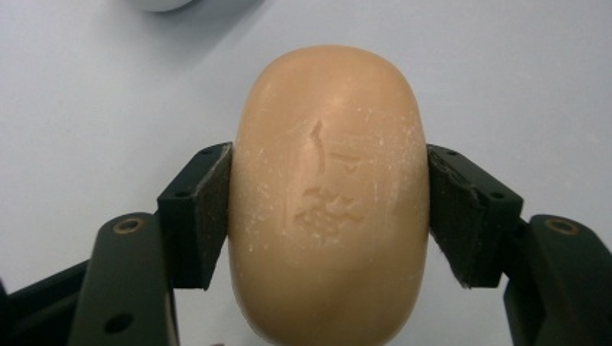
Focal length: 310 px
In this picture, how far from the camera is pixel <36, 238>? Roughly is fine.
182 mm.
Is it pixel <504, 126> or pixel <287, 100> that's farther from the camera?
Pixel <504, 126>.
Is pixel <328, 234> less than 37 mm away from where the picture was taken? Reply YES or NO.
NO.
Say whether pixel <211, 310> is located less than 70 mm from the camera that shot this. Reply YES or NO.
NO.
Can you tell how far pixel <469, 240> is from the camera? Roughly is fine.
75 mm.
Q: distance between pixel <211, 310> and pixel <504, 126>? Roughly is fine.
200 mm.
